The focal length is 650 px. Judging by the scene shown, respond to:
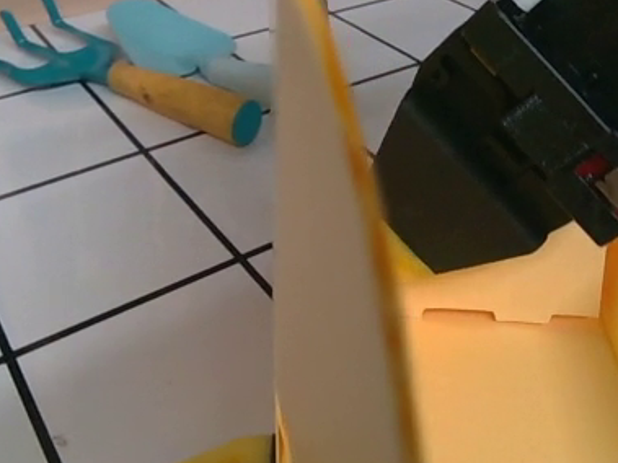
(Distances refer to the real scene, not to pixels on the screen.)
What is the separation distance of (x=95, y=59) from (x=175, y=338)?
235 millimetres

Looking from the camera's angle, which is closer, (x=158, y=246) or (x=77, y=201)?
(x=158, y=246)

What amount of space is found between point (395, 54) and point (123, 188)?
8.65 inches

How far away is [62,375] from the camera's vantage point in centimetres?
22.7

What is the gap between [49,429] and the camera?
0.689 feet

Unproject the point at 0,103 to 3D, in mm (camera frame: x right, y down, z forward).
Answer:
(-183, -76, 372)

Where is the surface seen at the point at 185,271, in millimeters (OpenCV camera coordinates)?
(-52, 17, 270)

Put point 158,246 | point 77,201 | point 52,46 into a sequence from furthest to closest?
point 52,46 → point 77,201 → point 158,246

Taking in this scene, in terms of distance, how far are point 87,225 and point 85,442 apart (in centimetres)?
11.4

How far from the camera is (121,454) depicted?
20.5cm

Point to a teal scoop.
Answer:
(176,38)

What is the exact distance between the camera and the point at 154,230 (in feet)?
0.952

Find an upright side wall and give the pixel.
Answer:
(331, 248)

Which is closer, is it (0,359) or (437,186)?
(437,186)

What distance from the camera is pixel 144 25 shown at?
0.419 metres

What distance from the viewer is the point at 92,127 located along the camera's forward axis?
1.162ft

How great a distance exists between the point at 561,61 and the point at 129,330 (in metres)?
0.174

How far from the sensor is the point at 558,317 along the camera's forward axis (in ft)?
0.808

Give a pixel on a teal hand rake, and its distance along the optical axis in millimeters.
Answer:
(111, 67), 376 millimeters

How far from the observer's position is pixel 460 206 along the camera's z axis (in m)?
0.194
